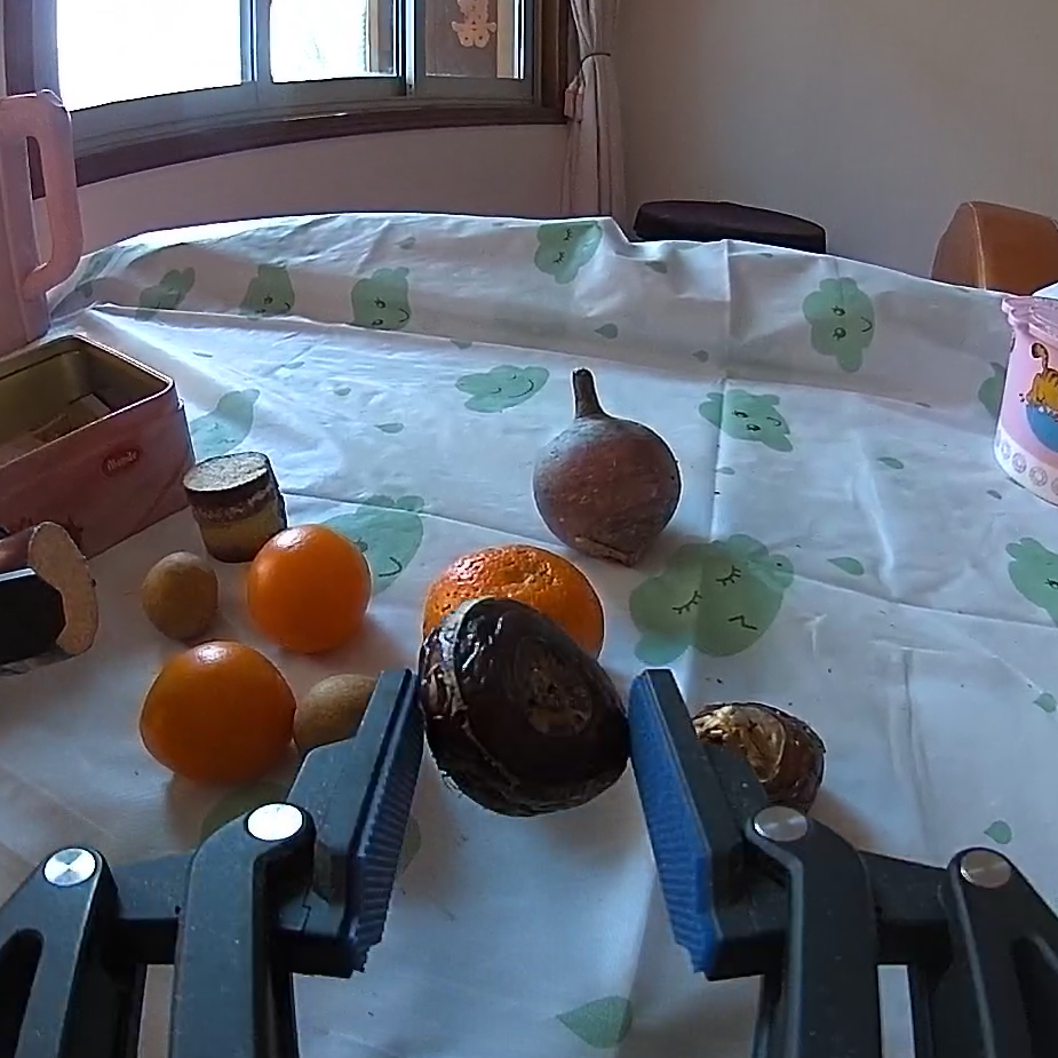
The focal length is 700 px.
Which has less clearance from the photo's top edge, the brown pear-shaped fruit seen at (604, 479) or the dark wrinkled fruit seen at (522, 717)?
The brown pear-shaped fruit
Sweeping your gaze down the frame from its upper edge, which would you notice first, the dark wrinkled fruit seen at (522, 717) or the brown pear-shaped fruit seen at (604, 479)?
The brown pear-shaped fruit
